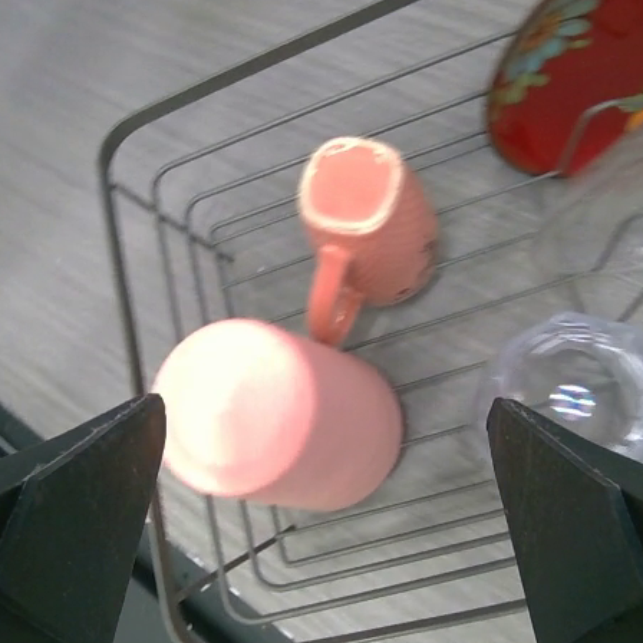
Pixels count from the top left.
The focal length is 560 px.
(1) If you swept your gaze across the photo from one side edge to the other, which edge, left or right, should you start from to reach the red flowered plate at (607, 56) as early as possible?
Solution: right
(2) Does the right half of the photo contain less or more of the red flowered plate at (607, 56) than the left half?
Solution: more
